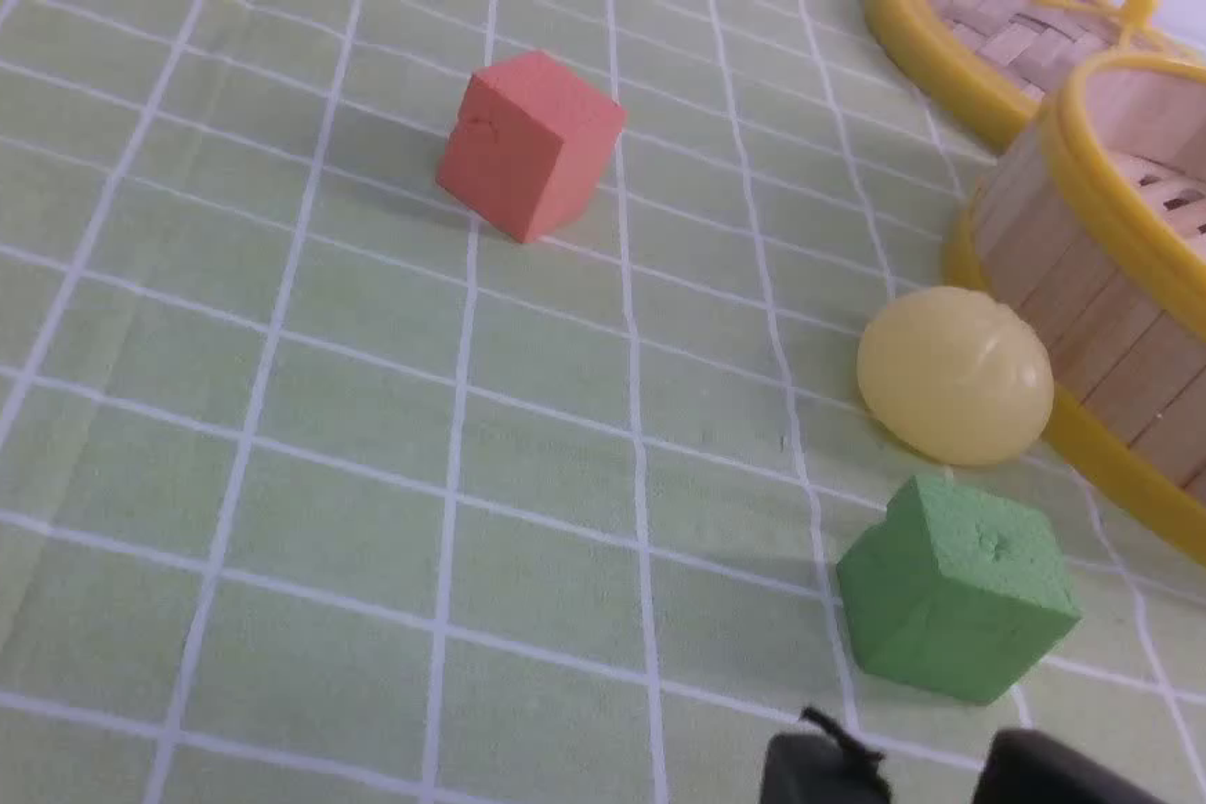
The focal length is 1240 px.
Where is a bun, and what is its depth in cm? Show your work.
Location: (955, 376)
Edges: (877, 313), (1036, 440)
Span in the image = √((1036 − 877)² + (440 − 313)²) = 203 px
Physical span ≈ 5.5 cm
Depth = focal length × physical span / span in the image = 1240 × 5.5 / 203 = 33.6 cm
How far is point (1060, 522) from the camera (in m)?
0.351
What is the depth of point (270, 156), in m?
0.348
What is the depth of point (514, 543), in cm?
27.6
